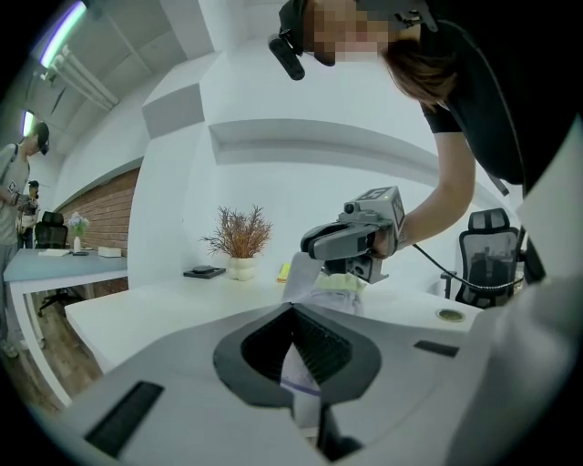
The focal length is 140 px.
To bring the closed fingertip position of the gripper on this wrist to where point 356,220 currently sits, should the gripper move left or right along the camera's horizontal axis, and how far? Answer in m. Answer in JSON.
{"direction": "right", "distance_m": 0.099}

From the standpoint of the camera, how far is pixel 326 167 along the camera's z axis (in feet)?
2.248

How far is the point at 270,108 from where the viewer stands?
0.533 metres

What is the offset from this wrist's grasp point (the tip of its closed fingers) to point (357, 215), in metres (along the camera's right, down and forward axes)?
(0.101, -0.085, 0.105)

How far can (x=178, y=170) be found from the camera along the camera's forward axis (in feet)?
1.537

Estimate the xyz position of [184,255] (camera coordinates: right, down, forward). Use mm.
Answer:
(-418, 82, 456)

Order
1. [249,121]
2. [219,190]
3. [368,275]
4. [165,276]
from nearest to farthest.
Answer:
1. [368,275]
2. [165,276]
3. [249,121]
4. [219,190]

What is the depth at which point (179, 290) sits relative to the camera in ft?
0.970

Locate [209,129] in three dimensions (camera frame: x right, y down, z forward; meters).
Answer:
(-0.419, -0.534, 0.538)

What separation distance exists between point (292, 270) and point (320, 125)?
71.3 cm

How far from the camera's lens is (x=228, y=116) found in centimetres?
52.3

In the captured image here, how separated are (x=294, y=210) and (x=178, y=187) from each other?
53.7cm

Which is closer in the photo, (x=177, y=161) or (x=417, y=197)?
(x=177, y=161)

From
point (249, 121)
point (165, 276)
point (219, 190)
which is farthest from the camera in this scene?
point (219, 190)

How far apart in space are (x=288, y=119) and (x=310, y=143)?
7.65 inches

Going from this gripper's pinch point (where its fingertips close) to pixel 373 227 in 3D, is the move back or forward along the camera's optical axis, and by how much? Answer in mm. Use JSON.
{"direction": "forward", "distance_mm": 61}

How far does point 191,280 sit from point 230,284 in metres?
0.140

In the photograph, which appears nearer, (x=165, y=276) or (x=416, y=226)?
(x=416, y=226)

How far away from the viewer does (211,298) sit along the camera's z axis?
29.0cm

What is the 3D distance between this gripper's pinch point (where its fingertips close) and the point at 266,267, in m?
0.571

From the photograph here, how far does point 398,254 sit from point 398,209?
2.270ft

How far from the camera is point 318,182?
68.1 cm

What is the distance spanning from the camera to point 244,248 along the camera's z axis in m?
0.467

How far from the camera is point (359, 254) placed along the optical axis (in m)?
0.166

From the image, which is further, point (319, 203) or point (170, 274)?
point (319, 203)

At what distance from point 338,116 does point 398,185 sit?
536 millimetres

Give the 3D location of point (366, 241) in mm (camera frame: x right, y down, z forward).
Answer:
(98, 10, 167)
